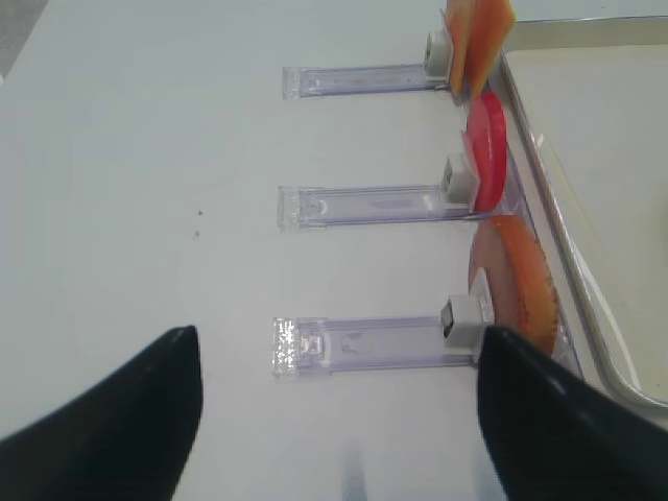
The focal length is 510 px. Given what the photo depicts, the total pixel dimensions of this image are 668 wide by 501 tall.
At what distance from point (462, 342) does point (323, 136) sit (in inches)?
8.66

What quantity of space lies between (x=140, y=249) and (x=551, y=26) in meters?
0.42

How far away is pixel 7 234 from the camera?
1.302 feet

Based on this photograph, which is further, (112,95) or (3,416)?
(112,95)

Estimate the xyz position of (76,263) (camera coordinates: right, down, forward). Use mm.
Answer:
(-190, 27, 379)

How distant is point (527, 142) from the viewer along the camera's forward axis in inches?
16.83

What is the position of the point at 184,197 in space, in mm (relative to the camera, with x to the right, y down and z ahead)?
(-121, -24, 412)

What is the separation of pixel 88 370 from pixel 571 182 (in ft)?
1.23

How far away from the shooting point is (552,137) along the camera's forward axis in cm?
43.5

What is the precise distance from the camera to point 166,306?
356 millimetres

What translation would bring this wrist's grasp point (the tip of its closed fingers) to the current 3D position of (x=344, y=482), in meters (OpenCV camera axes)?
(0.004, 0.114, 0.166)

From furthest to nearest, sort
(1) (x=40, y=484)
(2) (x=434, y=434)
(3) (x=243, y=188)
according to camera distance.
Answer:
(3) (x=243, y=188) → (2) (x=434, y=434) → (1) (x=40, y=484)

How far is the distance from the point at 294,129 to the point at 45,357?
0.26 m

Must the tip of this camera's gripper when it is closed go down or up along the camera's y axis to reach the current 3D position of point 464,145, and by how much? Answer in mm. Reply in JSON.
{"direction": "up", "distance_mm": 87}

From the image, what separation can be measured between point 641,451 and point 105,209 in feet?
1.34

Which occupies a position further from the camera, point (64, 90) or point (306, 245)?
point (64, 90)

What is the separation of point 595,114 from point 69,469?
47.9 centimetres

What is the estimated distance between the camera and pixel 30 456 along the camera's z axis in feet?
0.22

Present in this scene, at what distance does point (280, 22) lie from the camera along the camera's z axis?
54.9cm

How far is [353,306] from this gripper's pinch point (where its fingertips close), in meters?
0.23

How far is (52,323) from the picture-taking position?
35.2 centimetres

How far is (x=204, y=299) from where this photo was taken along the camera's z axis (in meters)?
0.36

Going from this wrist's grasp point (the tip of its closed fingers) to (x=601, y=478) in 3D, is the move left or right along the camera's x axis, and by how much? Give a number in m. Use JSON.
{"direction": "right", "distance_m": 0.034}

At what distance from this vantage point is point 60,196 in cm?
41.7

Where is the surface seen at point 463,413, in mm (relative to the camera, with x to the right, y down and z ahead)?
(76, 111, 306)

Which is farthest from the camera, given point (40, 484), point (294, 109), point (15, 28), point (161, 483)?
point (15, 28)
